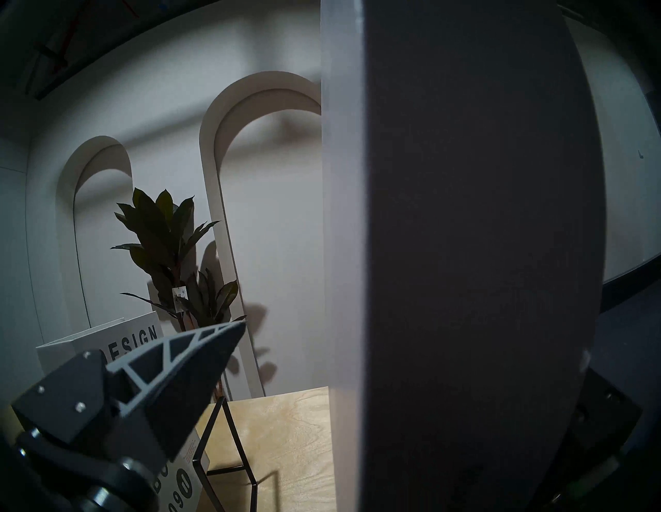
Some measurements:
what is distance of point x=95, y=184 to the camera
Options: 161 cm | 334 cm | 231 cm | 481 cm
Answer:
161 cm
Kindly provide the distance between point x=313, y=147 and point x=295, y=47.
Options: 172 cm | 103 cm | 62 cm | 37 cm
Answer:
62 cm
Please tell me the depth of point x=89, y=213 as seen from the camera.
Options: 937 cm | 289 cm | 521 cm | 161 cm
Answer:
161 cm
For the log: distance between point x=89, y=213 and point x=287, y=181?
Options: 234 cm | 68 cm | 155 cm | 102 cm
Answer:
155 cm
